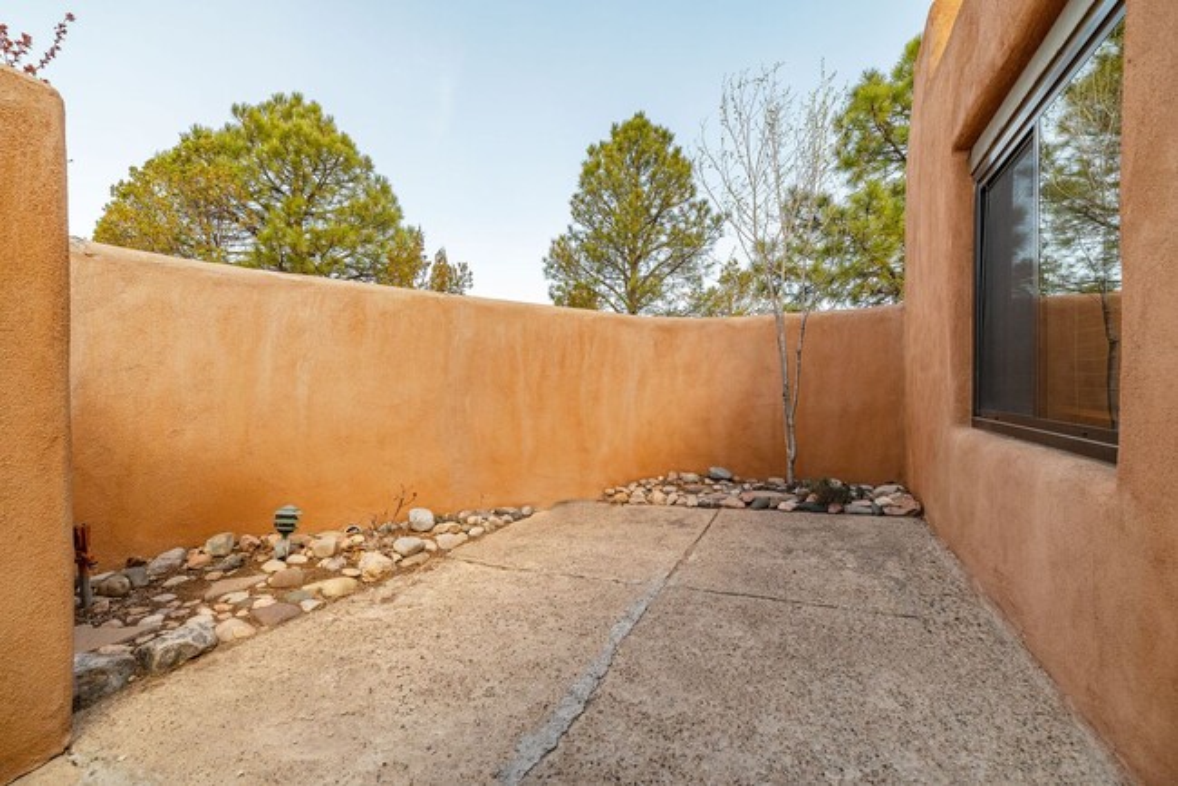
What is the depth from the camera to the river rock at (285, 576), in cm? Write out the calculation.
Edges: (267, 580), (304, 576)
True size across the line of sight: about 18.1 cm
Size in the image = sqrt((304 - 267)^2 + (580 - 576)^2) = 37 px
Focal length: about 460 px
Depth = focal length * true size / size in the image = 460 * 18.1 / 37 = 225.0 cm
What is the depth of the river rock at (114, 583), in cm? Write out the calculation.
Edges: (93, 584), (131, 584)
True size across the line of sight: about 17.3 cm
Size in the image = 131 - 93 = 38 px
Depth = focal length * true size / size in the image = 460 * 17.3 / 38 = 209.4 cm
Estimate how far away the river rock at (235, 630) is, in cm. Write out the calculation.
Edges: (217, 638), (255, 627)
True size across the line of sight: about 15.6 cm
Size in the image = sqrt((255 - 217)^2 + (638 - 627)^2) = 40 px
Depth = focal length * true size / size in the image = 460 * 15.6 / 40 = 179.4 cm
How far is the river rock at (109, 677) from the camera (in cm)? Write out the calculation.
Edges: (73, 673), (135, 673)
True size across the line of sight: about 19.9 cm
Size in the image = 135 - 73 = 62 px
Depth = focal length * true size / size in the image = 460 * 19.9 / 62 = 147.6 cm
